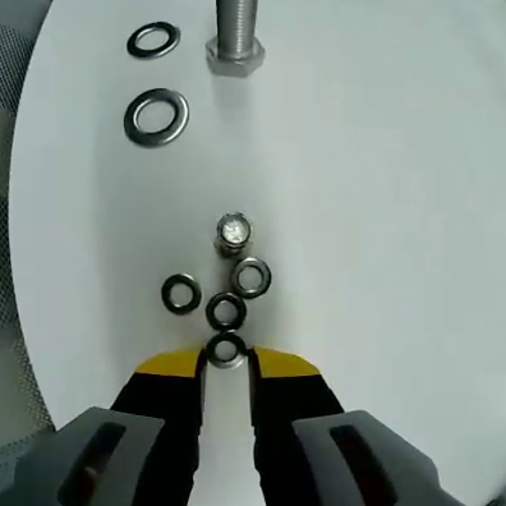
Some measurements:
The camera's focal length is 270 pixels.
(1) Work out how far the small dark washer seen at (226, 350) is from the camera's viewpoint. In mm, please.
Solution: 126 mm
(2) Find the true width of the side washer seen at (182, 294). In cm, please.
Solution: 2.0 cm
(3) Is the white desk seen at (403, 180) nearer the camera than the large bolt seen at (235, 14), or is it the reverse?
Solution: the large bolt
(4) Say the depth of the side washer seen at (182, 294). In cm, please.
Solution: 12.9 cm
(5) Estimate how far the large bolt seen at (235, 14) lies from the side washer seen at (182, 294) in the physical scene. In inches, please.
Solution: 5.4 in
